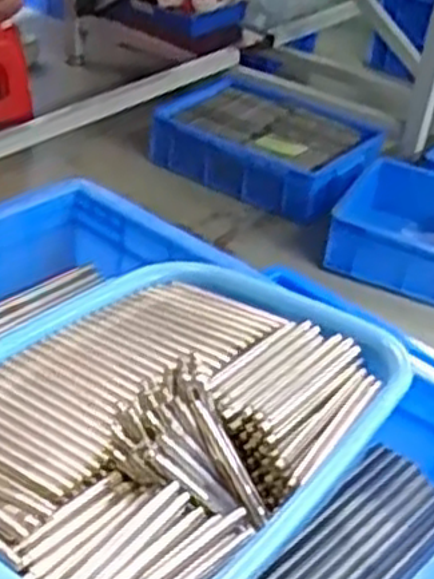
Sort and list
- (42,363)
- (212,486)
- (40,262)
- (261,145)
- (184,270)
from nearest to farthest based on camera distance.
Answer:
(212,486) → (42,363) → (184,270) → (40,262) → (261,145)

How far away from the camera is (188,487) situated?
44.5 centimetres

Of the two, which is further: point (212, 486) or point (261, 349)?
point (261, 349)

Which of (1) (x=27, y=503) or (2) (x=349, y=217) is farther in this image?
(2) (x=349, y=217)

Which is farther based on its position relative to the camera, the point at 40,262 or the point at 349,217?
the point at 349,217

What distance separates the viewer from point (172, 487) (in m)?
0.437

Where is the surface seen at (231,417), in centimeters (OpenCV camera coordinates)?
(0.8, 7.2, 49.9)

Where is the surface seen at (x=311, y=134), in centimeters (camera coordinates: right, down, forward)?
(20.4, -33.1, 202.8)

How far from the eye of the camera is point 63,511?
0.419 meters

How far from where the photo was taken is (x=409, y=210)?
180.9 cm

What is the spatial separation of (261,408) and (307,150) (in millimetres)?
1433

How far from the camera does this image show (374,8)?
2.481 metres

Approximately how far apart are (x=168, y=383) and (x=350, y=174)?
1370 millimetres

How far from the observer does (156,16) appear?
89.16 inches

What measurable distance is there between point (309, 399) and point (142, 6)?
1902mm

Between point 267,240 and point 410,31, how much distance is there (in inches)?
40.07

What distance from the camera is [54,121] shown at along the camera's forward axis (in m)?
1.732

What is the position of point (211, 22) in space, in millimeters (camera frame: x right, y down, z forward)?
(-16, -638, 2279)

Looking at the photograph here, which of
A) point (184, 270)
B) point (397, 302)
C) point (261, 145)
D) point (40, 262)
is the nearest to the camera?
point (184, 270)

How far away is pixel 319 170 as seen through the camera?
1.768 metres

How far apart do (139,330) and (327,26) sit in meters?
2.101

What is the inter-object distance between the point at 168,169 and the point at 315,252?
40.1 cm

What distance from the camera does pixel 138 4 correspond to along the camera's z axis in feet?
7.388
